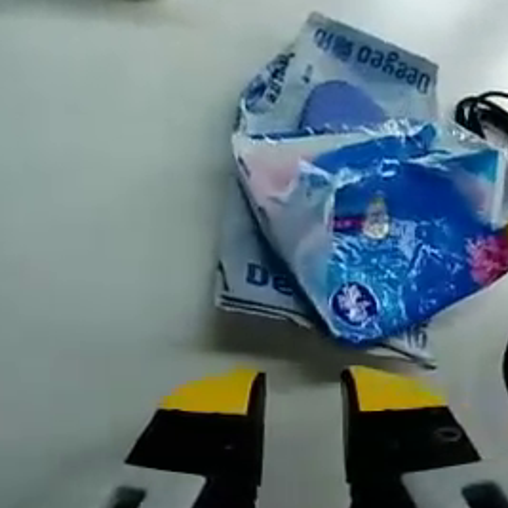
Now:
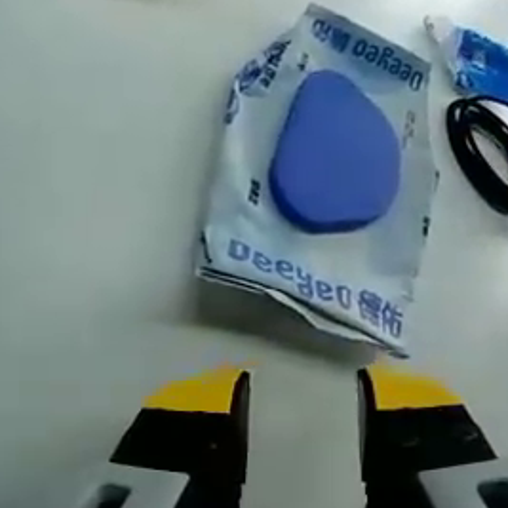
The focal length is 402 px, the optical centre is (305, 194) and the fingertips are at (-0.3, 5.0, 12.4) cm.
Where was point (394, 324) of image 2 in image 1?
[419, 335]
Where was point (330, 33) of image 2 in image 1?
[332, 41]
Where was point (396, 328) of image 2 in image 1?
[422, 339]
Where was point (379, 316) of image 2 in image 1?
[403, 329]
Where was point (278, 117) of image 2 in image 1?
[287, 133]
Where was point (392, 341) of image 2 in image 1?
[419, 353]
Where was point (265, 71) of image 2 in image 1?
[270, 86]
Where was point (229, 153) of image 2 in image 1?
[240, 174]
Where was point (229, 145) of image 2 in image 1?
[239, 166]
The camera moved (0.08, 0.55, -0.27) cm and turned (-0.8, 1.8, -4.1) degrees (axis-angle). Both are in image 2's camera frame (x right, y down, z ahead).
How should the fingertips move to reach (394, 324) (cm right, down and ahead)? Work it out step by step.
In image 1: (419, 335)
Lens distortion: too large to triangulate
Depth by eye ≈ 17.5 cm
Right of the camera ≈ 4.1 cm
Down from the camera ≈ 6.0 cm
From the fingertips = (right, down, depth) − fingertips = (4.1, 6.0, 17.5) − (-0.3, 5.0, 12.4) = (4.4, 1.0, 5.1) cm
Between the fingers? no
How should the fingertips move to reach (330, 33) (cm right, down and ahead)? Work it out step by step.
In image 1: (332, 41)
Lens distortion: small
Corrected for the turn = (332, 41) rotated by (0.8, -1.8, 4.1) degrees = (331, 37)
Shift in y = 37 − 33 = 4 px, too small to triangulate
Depth by eye ≈ 26.0 cm
Right of the camera ≈ 1.7 cm
Down from the camera ≈ -11.1 cm
From the fingertips = (right, down, depth) − fingertips = (1.7, -11.1, 26.0) − (-0.3, 5.0, 12.4) = (2.0, -16.1, 13.6) cm
Between the fingers? no
